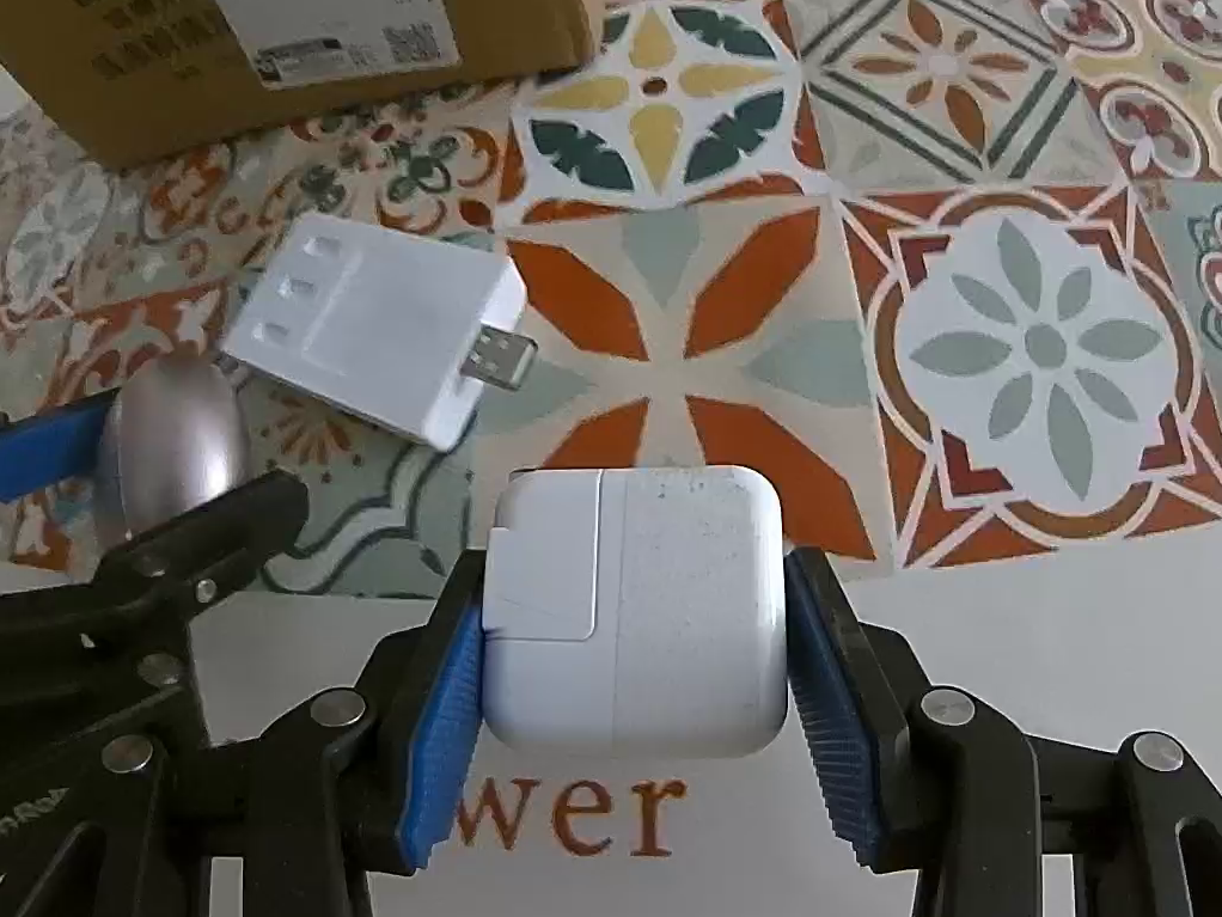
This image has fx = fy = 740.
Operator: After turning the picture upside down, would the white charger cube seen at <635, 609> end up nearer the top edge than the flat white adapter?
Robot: yes
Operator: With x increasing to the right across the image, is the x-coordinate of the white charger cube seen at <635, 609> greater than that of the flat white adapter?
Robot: yes
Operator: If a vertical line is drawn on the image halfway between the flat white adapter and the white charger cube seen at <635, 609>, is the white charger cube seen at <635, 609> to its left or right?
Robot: right
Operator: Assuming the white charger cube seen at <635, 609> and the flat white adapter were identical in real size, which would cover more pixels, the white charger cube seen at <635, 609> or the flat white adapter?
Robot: the white charger cube
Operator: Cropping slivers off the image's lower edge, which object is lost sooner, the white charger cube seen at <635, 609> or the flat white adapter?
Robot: the white charger cube
